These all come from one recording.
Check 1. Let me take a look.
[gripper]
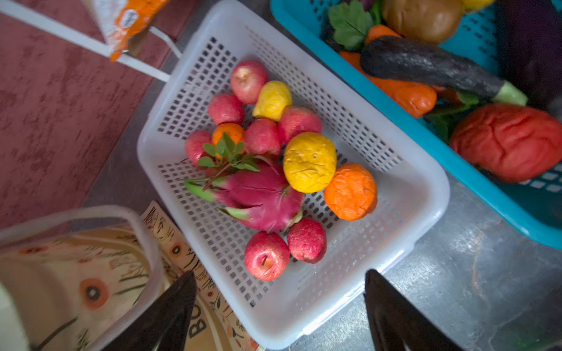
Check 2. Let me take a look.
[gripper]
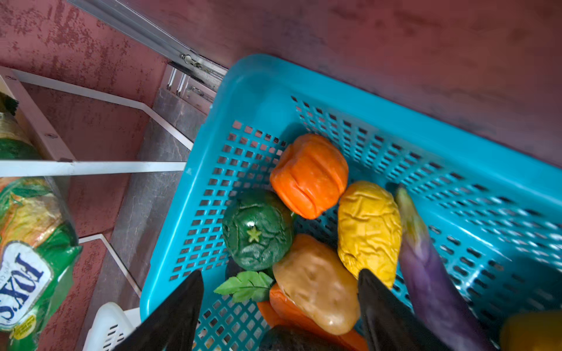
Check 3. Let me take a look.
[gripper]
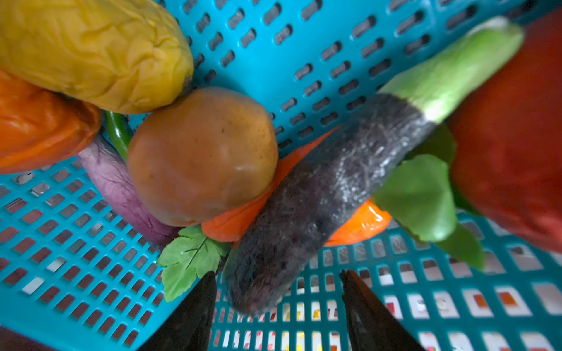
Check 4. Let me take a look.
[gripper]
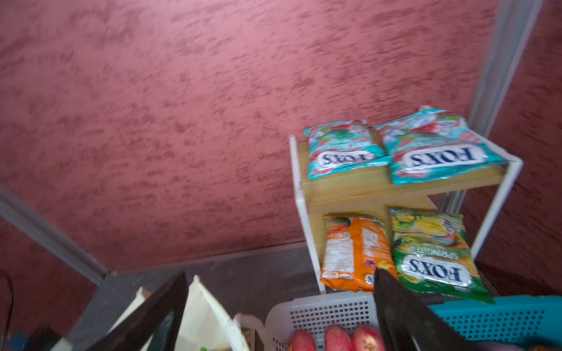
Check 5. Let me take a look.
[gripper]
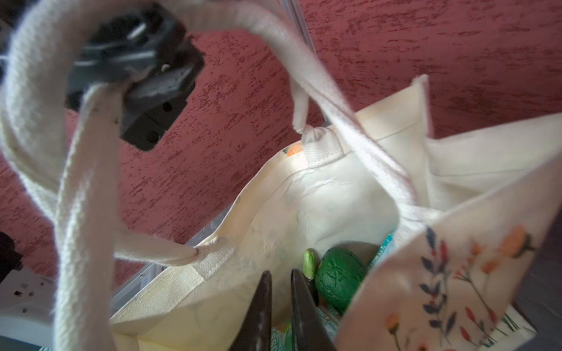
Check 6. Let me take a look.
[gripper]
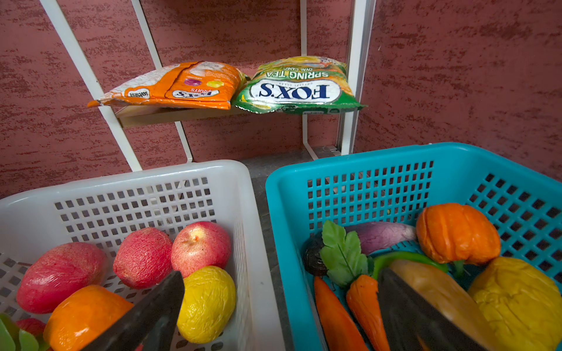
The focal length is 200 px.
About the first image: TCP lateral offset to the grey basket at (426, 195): 13.1 centimeters right
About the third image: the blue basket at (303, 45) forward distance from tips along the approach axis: 4.8 centimeters
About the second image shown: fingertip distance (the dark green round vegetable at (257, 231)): 7.1 centimeters
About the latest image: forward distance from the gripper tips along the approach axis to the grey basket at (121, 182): 13.4 centimeters
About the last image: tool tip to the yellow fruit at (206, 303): 10.0 centimeters
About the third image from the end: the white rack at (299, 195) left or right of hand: right
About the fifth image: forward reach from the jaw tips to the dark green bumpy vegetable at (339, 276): 10.0 centimeters
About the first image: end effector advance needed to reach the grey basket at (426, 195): 8.1 centimeters
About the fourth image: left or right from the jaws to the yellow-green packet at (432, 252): right
